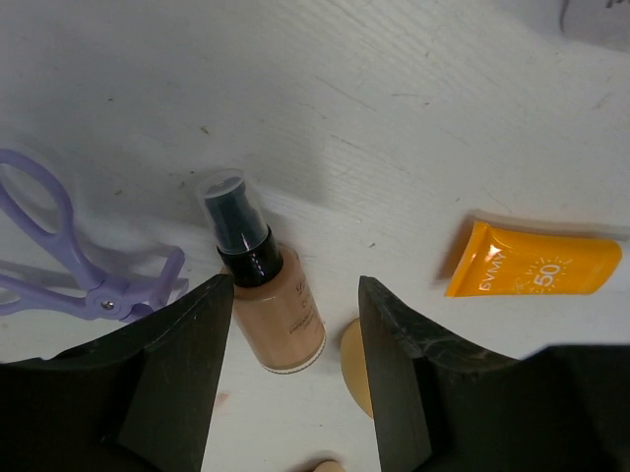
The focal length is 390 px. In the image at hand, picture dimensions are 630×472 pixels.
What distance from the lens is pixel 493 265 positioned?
0.193m

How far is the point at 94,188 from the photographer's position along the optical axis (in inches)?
5.85

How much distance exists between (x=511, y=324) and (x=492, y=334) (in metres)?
0.014

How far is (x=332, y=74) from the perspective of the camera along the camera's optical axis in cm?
14.1

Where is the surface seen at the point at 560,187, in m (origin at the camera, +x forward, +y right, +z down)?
(0.192, 0.127, -0.026)

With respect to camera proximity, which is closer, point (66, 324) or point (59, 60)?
point (59, 60)

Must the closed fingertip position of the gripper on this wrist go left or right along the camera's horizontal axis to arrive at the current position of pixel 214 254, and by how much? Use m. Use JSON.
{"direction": "left", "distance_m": 0.037}

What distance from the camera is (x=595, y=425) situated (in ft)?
0.099

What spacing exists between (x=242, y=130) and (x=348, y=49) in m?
0.048

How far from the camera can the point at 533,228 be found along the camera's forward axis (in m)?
0.204

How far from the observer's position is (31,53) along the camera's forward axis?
12.0 centimetres

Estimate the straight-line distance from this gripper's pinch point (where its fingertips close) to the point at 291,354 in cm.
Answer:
3.9

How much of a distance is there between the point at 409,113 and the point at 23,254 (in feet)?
0.553

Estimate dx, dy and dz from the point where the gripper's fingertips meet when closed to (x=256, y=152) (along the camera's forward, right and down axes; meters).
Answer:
(0.004, -0.015, -0.051)

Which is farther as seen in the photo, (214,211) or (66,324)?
(66,324)

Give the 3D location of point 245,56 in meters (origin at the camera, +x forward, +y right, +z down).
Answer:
(0.132, -0.021, -0.063)

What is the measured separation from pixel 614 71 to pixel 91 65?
0.204 metres

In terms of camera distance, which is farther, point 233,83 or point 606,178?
point 606,178

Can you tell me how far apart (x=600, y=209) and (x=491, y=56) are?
0.118 m

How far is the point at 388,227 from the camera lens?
0.186 meters

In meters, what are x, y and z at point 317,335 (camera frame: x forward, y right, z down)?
(0.176, 0.004, 0.044)

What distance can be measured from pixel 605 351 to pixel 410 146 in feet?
0.461

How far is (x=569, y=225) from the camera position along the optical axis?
20.8 centimetres

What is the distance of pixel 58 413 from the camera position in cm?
5.3

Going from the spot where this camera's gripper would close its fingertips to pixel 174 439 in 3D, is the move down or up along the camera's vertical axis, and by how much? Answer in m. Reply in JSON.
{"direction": "down", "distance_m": 0.030}

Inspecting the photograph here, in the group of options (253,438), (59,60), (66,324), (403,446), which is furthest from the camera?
(253,438)

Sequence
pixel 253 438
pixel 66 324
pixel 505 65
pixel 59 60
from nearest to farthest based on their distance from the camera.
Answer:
pixel 59 60 → pixel 505 65 → pixel 66 324 → pixel 253 438
